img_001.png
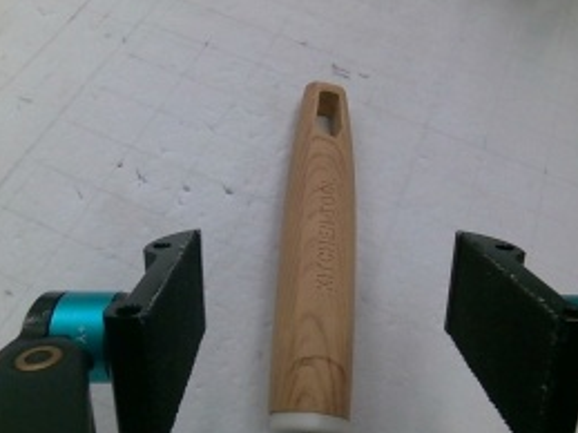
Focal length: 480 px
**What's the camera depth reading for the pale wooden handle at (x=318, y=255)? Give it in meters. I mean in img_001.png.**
Maybe 0.14 m.

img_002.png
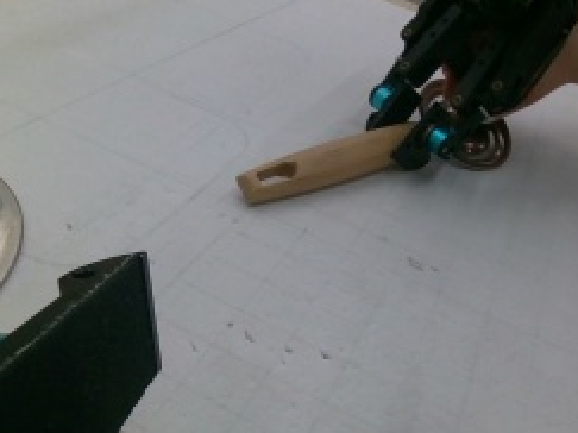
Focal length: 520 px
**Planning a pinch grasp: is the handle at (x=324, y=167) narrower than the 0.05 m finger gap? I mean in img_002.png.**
yep

